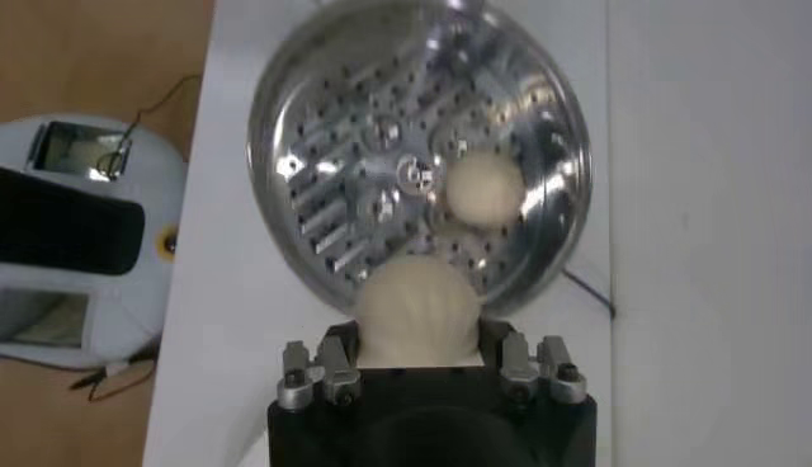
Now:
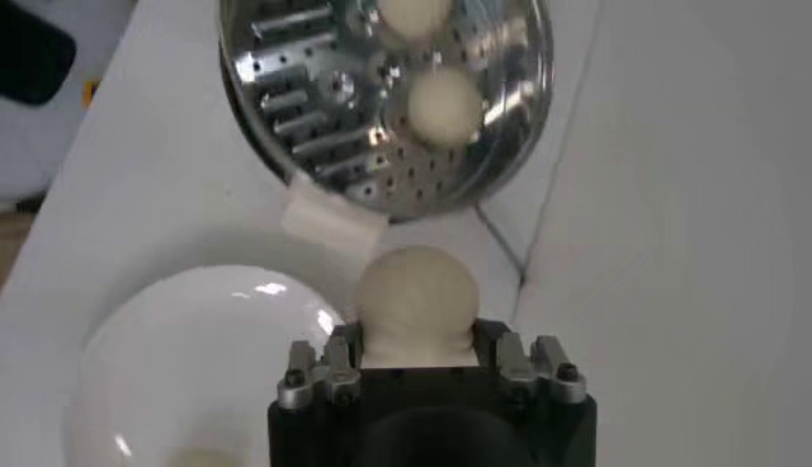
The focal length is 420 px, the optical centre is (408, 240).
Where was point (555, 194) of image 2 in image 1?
[620, 215]
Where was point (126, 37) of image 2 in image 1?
[182, 214]
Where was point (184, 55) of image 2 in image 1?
[233, 211]
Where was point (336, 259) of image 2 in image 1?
hidden
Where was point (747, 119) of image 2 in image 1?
out of view
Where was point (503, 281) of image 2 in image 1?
[595, 321]
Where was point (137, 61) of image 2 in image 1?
[196, 231]
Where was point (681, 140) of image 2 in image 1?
[747, 132]
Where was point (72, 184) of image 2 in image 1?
[172, 360]
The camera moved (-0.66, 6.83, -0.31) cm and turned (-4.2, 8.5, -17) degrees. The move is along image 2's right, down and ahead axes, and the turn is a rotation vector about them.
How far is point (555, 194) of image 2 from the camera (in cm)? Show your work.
Match in image 1: (620, 215)
Lens distortion: small
With the camera's turn undone = (620, 215) rotated by (4.2, -8.5, 17) degrees = (550, 238)
Disparity in y = 238 - 194 = 44 px
Pixels from centre = 238 - 240 = -2 px
Depth = (focal length * move down - pixels from centre * move ahead) / disparity = (420 * 6.83 - (-2) * (-0.31)) / 44 = (2868.6 - 0.62) / 44 = 2867.98 / 44 = 65.2 cm
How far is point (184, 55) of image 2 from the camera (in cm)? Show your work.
Match in image 1: (233, 211)
Lens distortion: small
With the camera's turn undone = (233, 211) rotated by (4.2, -8.5, 17) degrees = (175, 113)
Disparity in y = 113 - 55 = 58 px
Pixels from centre = 113 - 240 = -127 px
Depth = (focal length * move down - pixels from centre * move ahead) / disparity = (420 * 6.83 - (-127) * (-0.31)) / 58 = (2868.6 - 39.37) / 58 = 2829.23 / 58 = 48.8 cm
